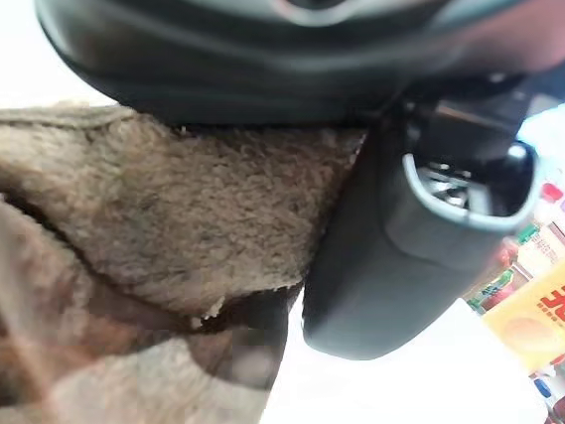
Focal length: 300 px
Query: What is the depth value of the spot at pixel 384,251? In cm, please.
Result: 7 cm
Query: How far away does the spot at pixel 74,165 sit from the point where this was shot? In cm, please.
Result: 8 cm
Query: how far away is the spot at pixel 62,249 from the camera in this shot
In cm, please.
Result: 8 cm
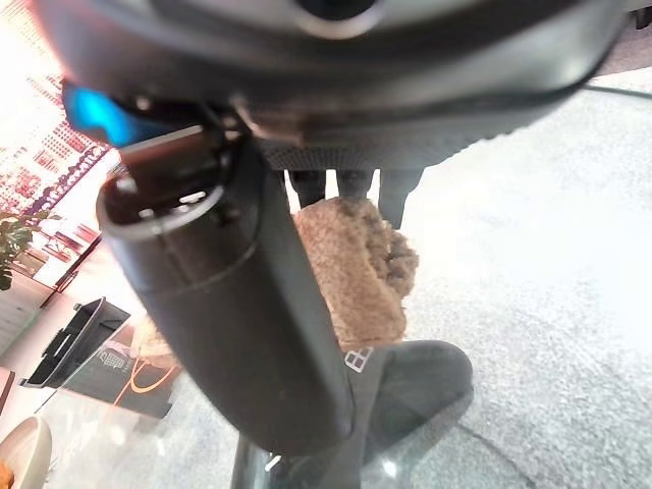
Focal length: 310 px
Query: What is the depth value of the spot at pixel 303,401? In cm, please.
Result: 8 cm
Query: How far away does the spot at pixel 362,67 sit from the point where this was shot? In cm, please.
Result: 5 cm
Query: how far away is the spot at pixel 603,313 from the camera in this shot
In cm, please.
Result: 38 cm
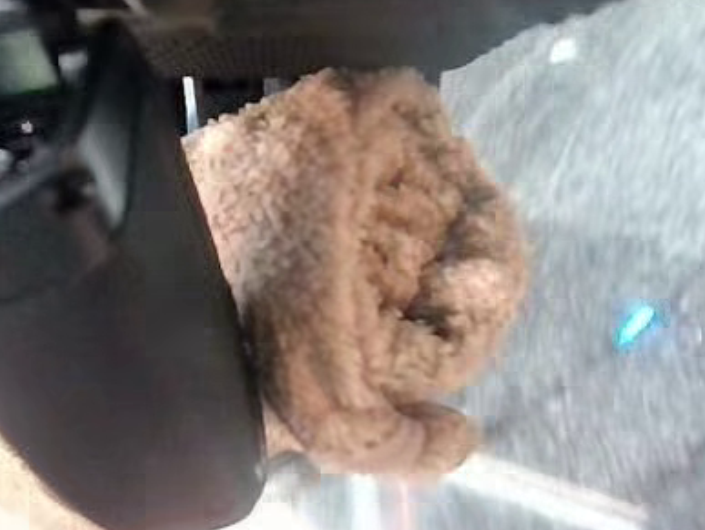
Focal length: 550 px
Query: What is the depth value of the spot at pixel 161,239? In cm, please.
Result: 7 cm
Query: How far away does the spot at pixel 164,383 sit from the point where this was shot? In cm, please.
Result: 7 cm
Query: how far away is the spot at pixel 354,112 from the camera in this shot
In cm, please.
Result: 8 cm
